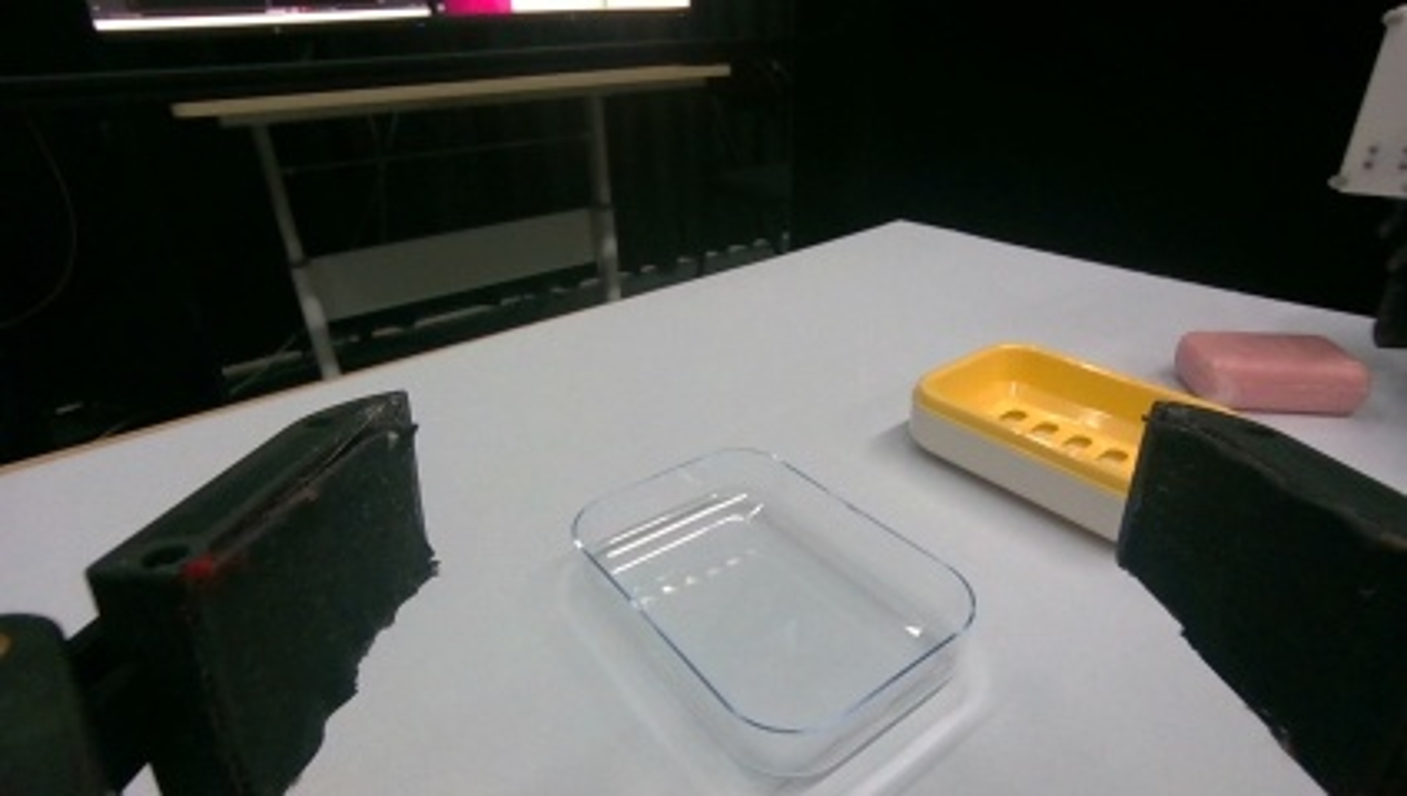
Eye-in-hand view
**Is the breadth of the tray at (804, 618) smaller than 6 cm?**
no

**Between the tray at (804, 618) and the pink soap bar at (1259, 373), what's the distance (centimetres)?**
29.6 cm

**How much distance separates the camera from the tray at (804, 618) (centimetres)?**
26.6 cm

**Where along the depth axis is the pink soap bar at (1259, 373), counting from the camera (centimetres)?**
37.7 cm

